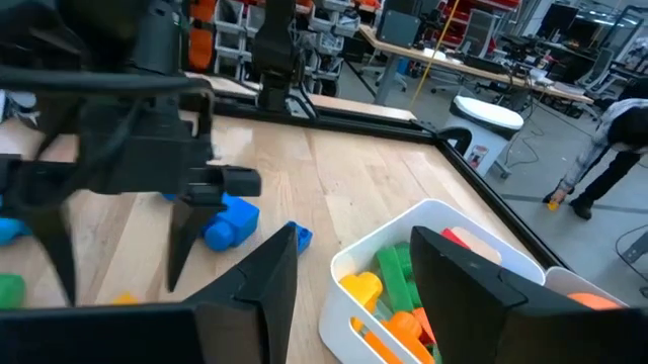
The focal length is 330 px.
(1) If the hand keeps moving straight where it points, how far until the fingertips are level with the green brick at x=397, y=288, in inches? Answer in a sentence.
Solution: The gripper's remaining advance to be level with the green brick at x=397, y=288 is 6.2in.
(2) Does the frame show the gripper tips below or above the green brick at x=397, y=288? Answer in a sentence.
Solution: The gripper tips appear above the green brick at x=397, y=288 in the frame.
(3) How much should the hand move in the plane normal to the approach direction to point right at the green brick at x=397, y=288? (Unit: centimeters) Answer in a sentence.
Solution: The in-plane displacement from the gripper axis to the green brick at x=397, y=288 amounts to 5.6cm right and 14.4cm down.
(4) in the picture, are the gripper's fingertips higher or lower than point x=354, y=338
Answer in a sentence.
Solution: The gripper's fingertips are higher in the picture.
